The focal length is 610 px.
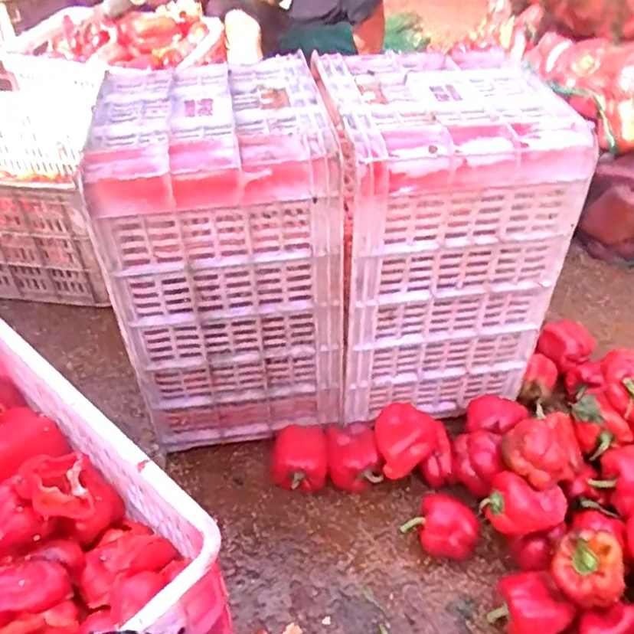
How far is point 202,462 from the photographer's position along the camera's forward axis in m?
0.984

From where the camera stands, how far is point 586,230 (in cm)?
134.9

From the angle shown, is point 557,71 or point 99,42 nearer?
point 557,71

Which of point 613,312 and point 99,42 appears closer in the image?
point 613,312

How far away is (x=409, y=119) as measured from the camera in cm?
74.5

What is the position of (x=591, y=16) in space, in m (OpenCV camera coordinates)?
(0.589, -0.645, 1.307)

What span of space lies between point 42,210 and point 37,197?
3.6 centimetres

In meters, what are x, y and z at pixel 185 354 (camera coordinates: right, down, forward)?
(-0.180, 0.051, 0.837)

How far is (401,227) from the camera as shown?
738 millimetres

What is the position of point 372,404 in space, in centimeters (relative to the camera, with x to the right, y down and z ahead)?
(8.7, 13.8, 95.7)

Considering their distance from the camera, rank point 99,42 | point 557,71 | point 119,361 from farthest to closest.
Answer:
point 99,42
point 557,71
point 119,361

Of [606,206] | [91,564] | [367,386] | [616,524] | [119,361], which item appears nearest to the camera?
[91,564]

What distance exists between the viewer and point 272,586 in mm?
824

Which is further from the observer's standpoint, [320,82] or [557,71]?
[557,71]

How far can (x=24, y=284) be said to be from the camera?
1267mm

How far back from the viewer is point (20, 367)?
2.510ft

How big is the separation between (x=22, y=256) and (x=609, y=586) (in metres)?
1.140

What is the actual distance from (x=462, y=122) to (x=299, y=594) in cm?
64.3

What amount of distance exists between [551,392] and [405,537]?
1.236 feet

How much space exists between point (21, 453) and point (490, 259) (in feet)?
2.042

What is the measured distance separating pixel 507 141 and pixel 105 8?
129.5 cm

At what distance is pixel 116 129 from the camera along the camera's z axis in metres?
0.749

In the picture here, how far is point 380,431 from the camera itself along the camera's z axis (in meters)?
0.911
